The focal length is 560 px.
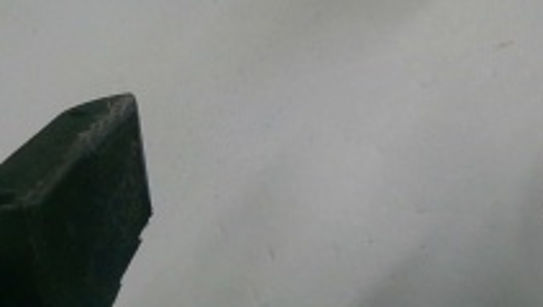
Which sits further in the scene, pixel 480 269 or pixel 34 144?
pixel 480 269

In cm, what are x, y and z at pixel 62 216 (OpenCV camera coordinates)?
(-2.8, 0.9, 7.9)

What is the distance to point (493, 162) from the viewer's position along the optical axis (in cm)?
13.1

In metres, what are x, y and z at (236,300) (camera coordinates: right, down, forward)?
(-0.008, 0.036, 0.138)

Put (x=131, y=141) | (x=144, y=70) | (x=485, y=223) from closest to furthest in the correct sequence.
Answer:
(x=131, y=141)
(x=485, y=223)
(x=144, y=70)

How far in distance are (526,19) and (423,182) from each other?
0.059 metres

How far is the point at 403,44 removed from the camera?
0.542ft

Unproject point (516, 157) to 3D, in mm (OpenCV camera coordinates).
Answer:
(59, 1, 130)

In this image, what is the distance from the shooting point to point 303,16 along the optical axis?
19.0 cm

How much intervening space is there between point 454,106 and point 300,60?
54 millimetres

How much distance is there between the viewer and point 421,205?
0.435 feet

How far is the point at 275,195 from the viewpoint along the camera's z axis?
0.152 meters

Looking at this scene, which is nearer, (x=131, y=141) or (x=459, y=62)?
(x=131, y=141)

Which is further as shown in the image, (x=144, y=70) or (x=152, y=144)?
(x=144, y=70)

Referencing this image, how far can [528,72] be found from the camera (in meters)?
0.142

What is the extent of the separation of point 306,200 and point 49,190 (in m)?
0.080

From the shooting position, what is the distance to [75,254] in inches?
3.24

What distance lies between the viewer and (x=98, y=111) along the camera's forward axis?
0.101 meters

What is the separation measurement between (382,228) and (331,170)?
0.024 meters

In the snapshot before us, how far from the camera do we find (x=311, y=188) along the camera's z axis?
5.86 inches

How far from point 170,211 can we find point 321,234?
4.8 centimetres

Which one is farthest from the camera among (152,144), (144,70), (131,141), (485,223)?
(144,70)
